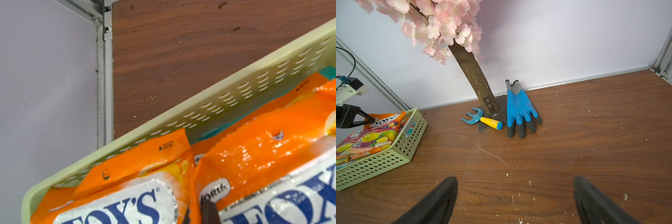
[INFO] left or right from the fingertips to the orange bag at pixel (334,176): right
[INFO] required vertical TCP shift to the orange bag at pixel (334,176), wrist frame: 2 centimetres up
